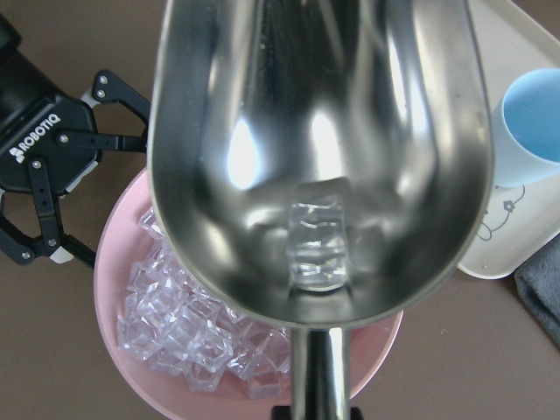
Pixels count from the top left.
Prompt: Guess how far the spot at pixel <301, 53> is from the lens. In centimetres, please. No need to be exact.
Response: 14 centimetres

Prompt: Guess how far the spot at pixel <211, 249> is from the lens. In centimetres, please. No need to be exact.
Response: 13 centimetres

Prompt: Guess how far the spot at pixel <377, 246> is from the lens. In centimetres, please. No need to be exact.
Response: 13 centimetres

